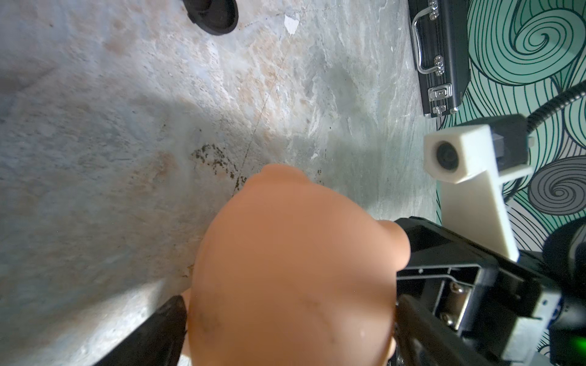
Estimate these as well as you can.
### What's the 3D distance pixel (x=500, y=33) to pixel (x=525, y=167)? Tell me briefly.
As the crow flies, pixel (x=500, y=33) to pixel (x=525, y=167) is 64.1 centimeters.

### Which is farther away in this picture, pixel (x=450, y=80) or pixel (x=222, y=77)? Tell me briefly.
Comparing pixel (x=450, y=80) with pixel (x=222, y=77), the object at greater depth is pixel (x=450, y=80).

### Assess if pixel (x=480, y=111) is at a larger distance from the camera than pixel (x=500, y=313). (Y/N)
Y.

